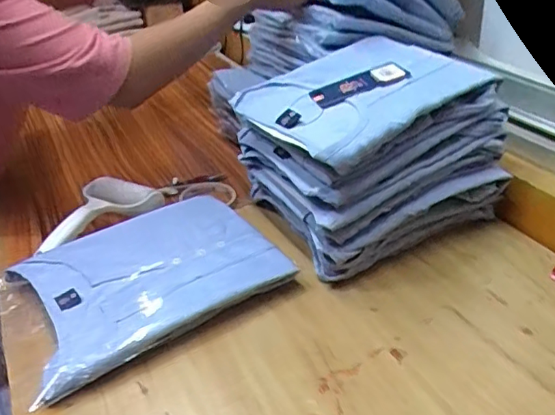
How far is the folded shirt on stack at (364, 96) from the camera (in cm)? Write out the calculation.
Edge pixels: (230, 103), (498, 76)
True span ~ 32.4 cm
Apparent span = sqrt((498 - 230)**2 + (103 - 76)**2) = 269 px
Focal length ~ 540 px
Distance from the camera = focal length * true span / apparent span = 540 * 32.4 / 269 = 65.0 cm
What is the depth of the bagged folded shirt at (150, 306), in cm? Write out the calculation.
Edge pixels: (29, 408), (298, 269)
True span ~ 34.4 cm
Apparent span = sqrt((298 - 29)**2 + (408 - 269)**2) = 303 px
Distance from the camera = focal length * true span / apparent span = 540 * 34.4 / 303 = 61.3 cm
